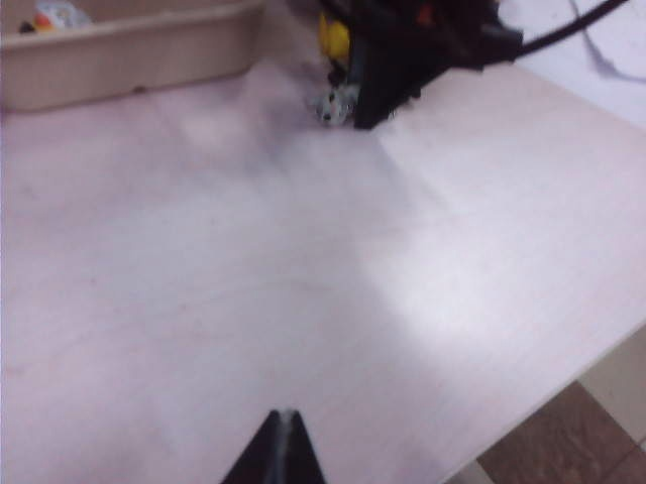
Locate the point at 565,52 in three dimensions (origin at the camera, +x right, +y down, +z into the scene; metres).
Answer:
(0.174, -0.142, 0.342)

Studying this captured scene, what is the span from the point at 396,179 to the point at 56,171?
0.169 meters

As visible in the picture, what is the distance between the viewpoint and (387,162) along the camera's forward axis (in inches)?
9.81

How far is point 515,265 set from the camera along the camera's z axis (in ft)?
0.696

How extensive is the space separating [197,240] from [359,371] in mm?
92

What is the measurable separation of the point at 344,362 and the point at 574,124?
219 mm

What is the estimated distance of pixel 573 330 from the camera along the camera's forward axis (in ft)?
0.635

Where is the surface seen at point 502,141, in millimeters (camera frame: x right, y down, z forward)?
(100, -60, 269)

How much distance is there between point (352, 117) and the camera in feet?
0.884

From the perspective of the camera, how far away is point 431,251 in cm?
21.3

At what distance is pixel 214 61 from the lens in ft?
0.859

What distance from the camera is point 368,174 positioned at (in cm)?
24.2

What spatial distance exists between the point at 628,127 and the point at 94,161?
312 millimetres

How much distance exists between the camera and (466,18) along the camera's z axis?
160 millimetres

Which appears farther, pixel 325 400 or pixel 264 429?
pixel 325 400

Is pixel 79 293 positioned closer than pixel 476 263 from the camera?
Yes

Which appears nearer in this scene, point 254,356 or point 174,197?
point 254,356

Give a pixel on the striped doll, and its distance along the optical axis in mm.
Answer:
(335, 104), 248 mm
